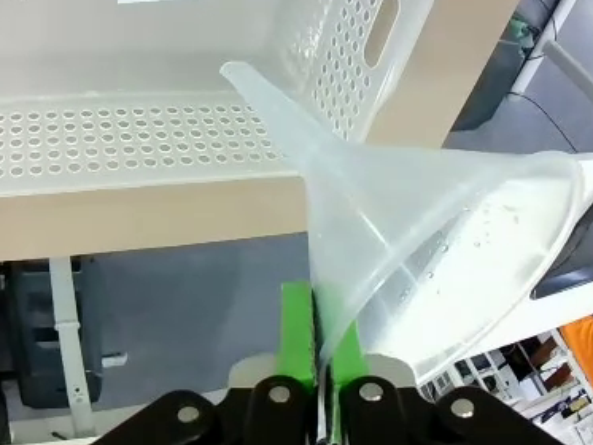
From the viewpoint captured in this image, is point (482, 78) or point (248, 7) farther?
point (482, 78)

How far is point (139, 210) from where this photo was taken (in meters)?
0.48

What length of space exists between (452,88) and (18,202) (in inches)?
15.16

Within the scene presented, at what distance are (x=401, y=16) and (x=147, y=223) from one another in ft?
0.92

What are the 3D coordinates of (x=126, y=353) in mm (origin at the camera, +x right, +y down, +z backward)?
(-735, 577, -2396)

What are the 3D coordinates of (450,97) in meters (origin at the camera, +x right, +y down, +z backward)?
(0.143, -0.114, -0.511)

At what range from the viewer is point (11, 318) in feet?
4.80

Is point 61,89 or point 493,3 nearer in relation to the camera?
point 61,89

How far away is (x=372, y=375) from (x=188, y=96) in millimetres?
323

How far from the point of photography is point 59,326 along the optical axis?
4.363 ft

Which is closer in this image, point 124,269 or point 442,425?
point 442,425

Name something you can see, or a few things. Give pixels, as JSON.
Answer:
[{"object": "clear plastic funnel", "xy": [423, 216]}]

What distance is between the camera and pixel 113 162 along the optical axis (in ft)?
1.14

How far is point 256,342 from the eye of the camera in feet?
8.97

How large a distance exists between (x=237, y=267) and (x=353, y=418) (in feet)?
7.00

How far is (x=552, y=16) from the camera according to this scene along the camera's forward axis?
5.326ft

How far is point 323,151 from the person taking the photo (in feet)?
0.56

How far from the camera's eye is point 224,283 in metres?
2.27
